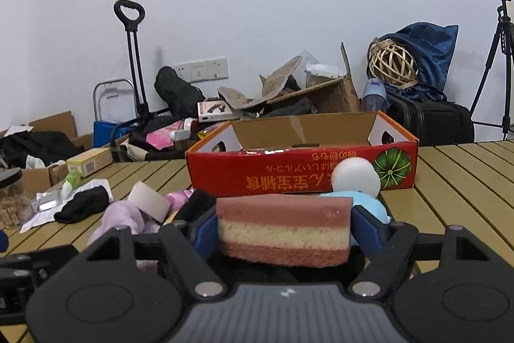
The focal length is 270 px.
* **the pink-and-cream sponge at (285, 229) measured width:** 32 millimetres
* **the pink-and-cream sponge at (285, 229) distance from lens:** 113 millimetres
